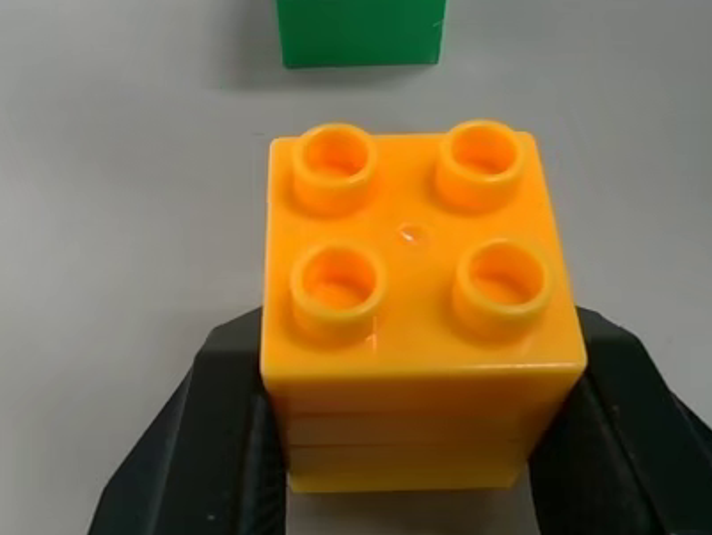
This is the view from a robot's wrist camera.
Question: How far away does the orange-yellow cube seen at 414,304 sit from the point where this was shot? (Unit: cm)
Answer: 7.3

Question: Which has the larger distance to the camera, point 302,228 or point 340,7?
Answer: point 340,7

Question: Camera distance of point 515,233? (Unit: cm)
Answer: 7.9

